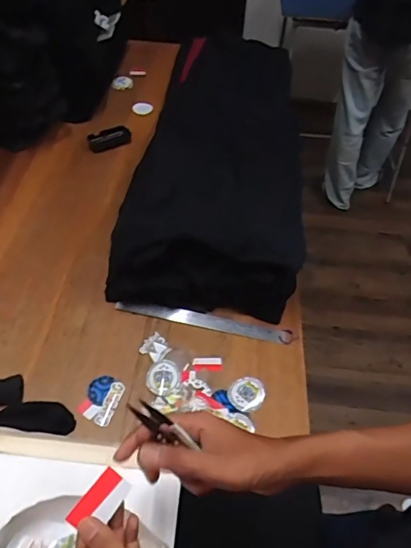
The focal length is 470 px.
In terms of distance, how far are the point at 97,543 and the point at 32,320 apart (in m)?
0.56

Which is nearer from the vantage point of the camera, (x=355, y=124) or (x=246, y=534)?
(x=246, y=534)

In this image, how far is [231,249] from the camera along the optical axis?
80.5cm

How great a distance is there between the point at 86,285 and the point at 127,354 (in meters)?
0.18

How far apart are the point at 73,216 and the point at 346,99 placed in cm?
132.0

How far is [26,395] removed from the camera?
767 mm

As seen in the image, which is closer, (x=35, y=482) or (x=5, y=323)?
(x=35, y=482)

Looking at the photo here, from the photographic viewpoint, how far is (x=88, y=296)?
0.92 metres

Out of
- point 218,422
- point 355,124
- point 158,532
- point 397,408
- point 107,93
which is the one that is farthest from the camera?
point 355,124

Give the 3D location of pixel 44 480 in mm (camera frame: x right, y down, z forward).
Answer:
(-187, 240, 545)

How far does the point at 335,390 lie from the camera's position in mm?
1677

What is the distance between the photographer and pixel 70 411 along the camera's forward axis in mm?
766

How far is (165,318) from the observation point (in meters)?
0.89

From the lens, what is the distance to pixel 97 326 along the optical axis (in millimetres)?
882

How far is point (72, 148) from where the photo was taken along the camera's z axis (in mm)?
1193

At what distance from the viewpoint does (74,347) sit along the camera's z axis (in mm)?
839

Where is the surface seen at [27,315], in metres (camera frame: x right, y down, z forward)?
(-0.329, 0.078, 0.872)

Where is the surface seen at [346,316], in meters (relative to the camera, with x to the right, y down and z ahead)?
(0.580, 0.175, 1.918)

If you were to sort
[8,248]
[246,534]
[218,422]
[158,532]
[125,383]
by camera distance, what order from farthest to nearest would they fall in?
[8,248]
[125,383]
[246,534]
[158,532]
[218,422]

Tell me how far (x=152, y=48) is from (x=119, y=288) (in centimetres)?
95.3

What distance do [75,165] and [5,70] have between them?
250 mm

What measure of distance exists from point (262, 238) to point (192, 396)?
11.82 inches

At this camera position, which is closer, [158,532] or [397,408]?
[158,532]
